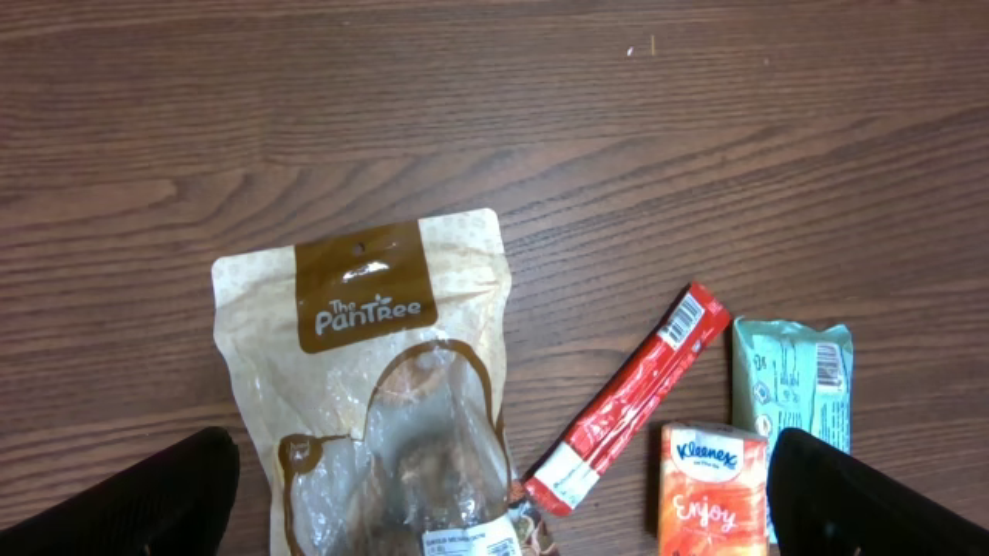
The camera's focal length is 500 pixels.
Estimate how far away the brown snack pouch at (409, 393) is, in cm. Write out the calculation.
Physical size ≈ 13.7 cm
Opposite edges: (243, 415), (502, 382)
Apparent size = √((502 − 243)² + (415 − 382)²) = 261 px
Distance from the camera = focal length × physical size ÷ apparent size = 500 × 13.7 ÷ 261 = 26.2 cm
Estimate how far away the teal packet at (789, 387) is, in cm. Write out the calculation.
Physical size ≈ 7.3 cm
Opposite edges: (733, 387), (850, 387)
Apparent size = 850 − 733 = 117 px
Distance from the camera = focal length × physical size ÷ apparent size = 500 × 7.3 ÷ 117 = 31.2 cm
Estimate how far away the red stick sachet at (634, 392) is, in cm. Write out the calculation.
Physical size ≈ 15.7 cm
Opposite edges: (542, 504), (713, 298)
Apparent size = √((713 − 542)² + (504 − 298)²) = 268 px
Distance from the camera = focal length × physical size ÷ apparent size = 500 × 15.7 ÷ 268 = 29.3 cm
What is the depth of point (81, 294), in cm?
26.0
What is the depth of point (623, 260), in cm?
30.6
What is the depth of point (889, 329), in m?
0.331
